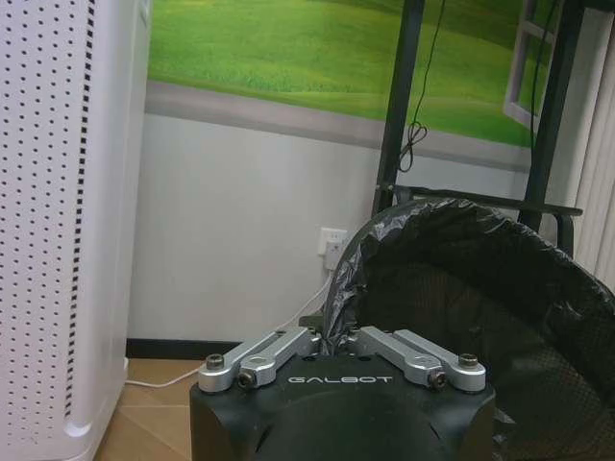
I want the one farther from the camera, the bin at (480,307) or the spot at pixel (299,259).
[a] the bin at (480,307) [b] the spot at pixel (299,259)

[b]

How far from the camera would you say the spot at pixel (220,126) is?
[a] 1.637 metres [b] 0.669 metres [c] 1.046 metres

[c]

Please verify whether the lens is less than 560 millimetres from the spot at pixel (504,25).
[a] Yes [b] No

[b]

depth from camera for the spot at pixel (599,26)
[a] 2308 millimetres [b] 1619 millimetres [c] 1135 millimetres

[c]

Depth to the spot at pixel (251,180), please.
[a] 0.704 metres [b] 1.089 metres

[b]

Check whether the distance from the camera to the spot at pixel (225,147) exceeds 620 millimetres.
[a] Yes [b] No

[a]

